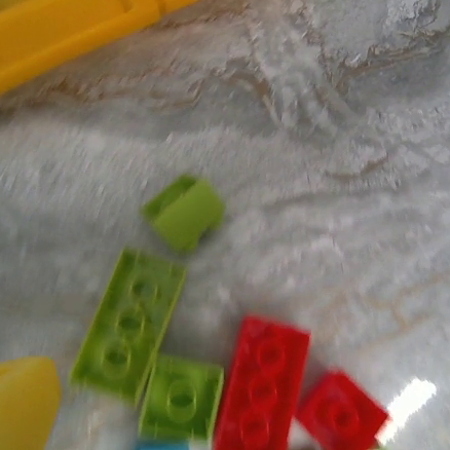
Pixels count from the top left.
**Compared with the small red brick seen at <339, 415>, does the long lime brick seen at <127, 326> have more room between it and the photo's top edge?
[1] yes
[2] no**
[2] no

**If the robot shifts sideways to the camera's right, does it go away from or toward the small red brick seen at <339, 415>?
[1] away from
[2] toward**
[2] toward

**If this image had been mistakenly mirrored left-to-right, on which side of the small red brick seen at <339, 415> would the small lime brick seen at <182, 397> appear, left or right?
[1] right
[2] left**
[1] right

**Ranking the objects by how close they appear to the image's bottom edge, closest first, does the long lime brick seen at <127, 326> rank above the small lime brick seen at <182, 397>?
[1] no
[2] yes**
[1] no

